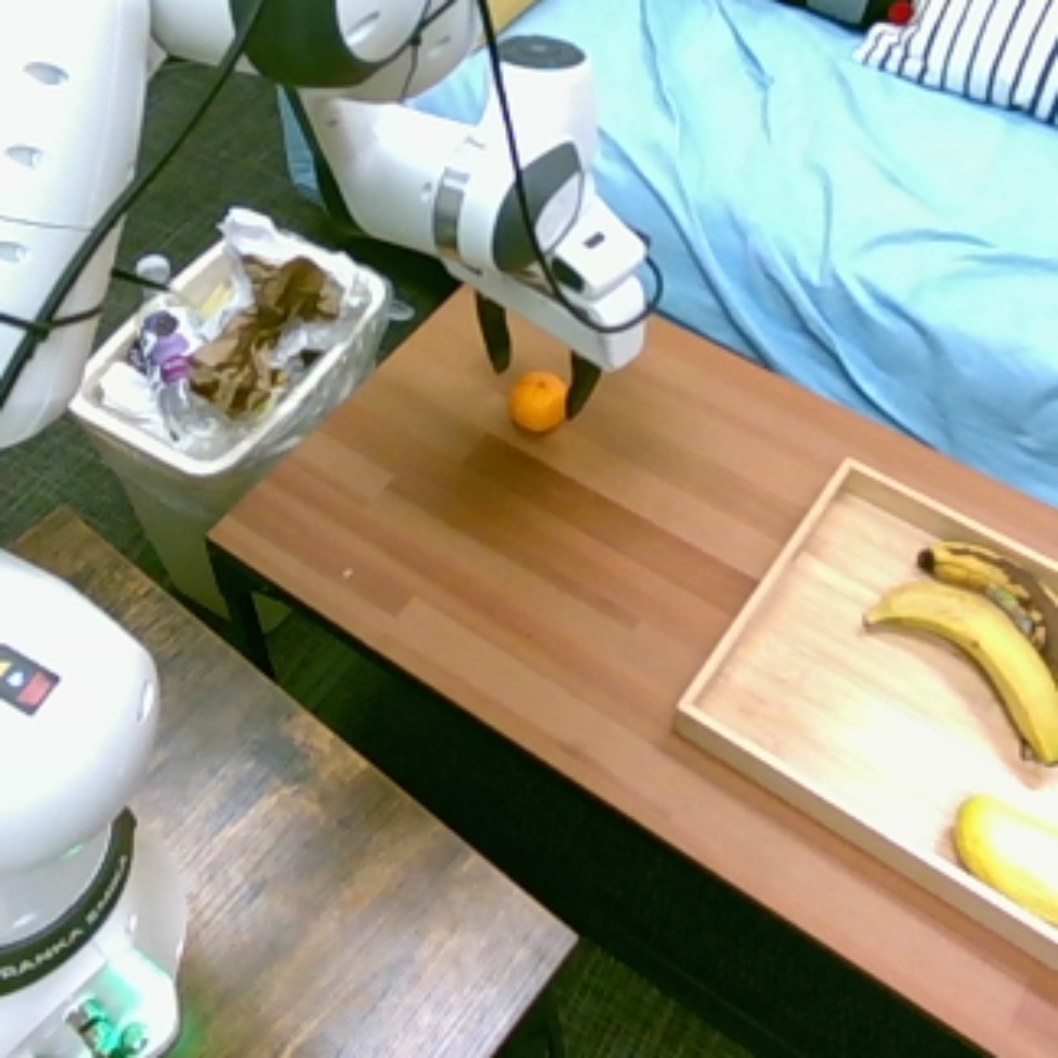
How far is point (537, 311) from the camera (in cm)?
109.9
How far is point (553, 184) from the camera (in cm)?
90.4
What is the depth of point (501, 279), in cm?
111.2
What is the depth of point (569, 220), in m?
0.938
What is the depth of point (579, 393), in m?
1.139
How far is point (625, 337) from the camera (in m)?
1.046
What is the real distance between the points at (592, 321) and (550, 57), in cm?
22.2
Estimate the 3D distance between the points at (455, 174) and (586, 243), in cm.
15.4
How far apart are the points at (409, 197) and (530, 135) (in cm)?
9.5
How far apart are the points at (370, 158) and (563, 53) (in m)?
0.162
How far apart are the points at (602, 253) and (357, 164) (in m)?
0.221
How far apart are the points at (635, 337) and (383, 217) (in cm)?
24.6
